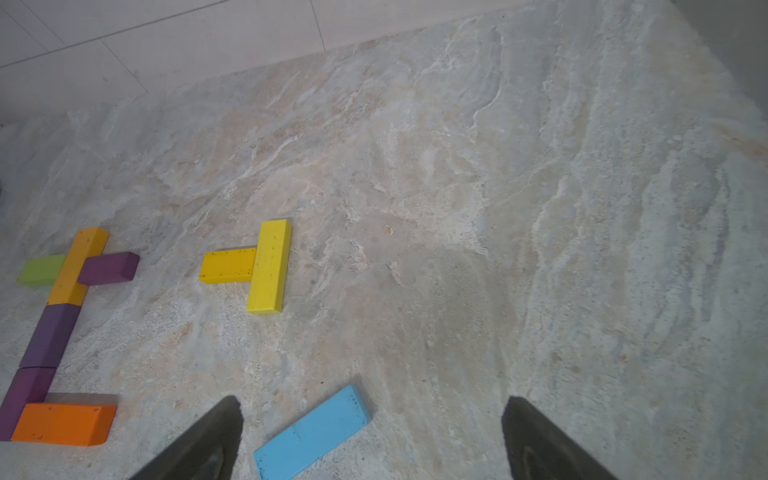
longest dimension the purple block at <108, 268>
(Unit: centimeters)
It measures roughly 6.6 cm.
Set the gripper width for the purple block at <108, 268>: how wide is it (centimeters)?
Best guess: 3.4 cm.
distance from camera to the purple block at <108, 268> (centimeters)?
30.7 cm from the camera.
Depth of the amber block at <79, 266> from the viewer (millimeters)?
316 mm from the camera.
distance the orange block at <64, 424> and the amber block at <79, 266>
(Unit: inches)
I get 6.5 in.
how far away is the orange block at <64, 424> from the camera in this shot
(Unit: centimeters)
Roughly 24.1 cm from the viewpoint.
